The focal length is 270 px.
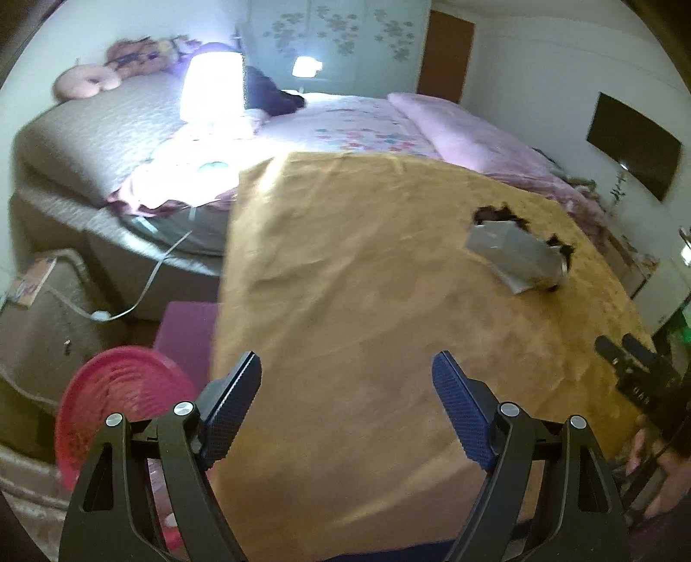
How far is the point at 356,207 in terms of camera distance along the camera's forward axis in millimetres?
286

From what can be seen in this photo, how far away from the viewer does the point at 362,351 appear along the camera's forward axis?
6.78 inches

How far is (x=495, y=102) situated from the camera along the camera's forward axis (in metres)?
2.472

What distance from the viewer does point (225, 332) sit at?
174 millimetres

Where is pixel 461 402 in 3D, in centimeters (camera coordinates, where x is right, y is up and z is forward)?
(4.1, -4.0, 8.2)

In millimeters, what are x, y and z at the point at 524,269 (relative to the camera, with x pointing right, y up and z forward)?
(183, 18, 227)

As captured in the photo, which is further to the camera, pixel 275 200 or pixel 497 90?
pixel 497 90

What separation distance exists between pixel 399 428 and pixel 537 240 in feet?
0.737

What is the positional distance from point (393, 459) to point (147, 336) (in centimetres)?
99.5

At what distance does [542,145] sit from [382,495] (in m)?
3.114

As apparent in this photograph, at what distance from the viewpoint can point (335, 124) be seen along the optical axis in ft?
3.447

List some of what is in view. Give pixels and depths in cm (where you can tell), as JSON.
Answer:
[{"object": "brown nightstand", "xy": [39, 311]}, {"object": "pink trash basket", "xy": [112, 389]}, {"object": "lit lamp", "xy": [212, 87], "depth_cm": 45.6}, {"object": "white cable", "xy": [146, 289]}, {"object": "wrapper", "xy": [513, 255], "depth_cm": 22.1}, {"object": "scrap", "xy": [496, 212], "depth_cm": 26.8}]

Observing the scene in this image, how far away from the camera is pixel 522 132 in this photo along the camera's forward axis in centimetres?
214.1

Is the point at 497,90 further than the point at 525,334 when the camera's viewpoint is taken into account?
Yes

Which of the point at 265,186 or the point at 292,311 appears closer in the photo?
the point at 292,311

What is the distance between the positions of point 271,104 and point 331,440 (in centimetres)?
148.1

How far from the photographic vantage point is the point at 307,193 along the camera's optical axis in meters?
0.295

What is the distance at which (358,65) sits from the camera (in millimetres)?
2491
